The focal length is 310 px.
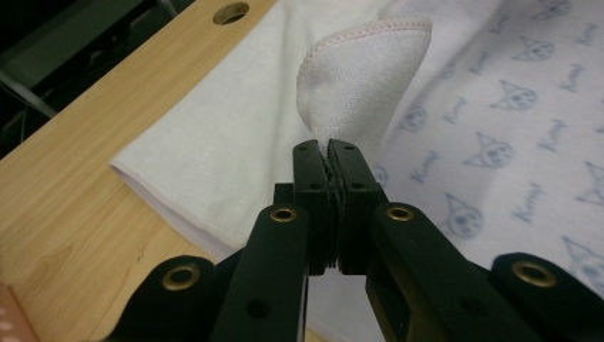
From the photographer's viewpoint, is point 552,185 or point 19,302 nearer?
point 552,185

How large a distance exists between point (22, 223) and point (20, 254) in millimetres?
35

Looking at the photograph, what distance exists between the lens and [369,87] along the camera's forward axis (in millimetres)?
138

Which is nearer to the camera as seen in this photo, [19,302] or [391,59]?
[391,59]

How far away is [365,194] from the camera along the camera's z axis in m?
0.084

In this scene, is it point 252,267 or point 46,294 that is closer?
point 252,267

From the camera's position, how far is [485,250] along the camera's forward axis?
0.562 ft

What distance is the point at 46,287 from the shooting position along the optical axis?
0.230 meters

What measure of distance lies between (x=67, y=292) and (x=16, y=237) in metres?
0.094

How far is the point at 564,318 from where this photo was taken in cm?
5.2

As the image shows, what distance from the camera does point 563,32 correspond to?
0.245 m

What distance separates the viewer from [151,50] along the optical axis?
1.271 ft

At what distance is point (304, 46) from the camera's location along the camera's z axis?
290 millimetres

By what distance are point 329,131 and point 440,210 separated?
0.096 metres

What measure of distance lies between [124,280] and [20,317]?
0.071 metres

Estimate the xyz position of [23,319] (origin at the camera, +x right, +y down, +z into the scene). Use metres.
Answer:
(-0.190, 0.101, 0.210)

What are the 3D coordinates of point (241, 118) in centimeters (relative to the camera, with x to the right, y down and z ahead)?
(-5.4, -4.6, 27.4)

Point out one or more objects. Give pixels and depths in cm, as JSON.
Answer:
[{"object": "towel", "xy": [361, 79], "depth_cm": 13.6}]
